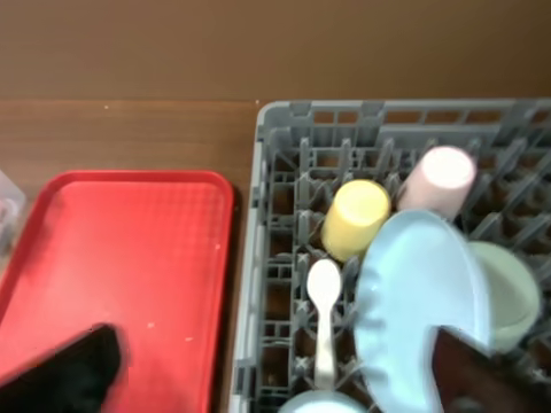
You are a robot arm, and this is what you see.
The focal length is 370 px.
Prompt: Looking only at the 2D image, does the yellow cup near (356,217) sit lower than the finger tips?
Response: no

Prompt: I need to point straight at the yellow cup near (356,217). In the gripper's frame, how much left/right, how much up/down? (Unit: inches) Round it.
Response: right by 3 in; down by 4 in

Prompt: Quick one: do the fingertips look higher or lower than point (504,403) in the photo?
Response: higher

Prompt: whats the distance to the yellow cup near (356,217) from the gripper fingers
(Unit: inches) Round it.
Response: 12 in

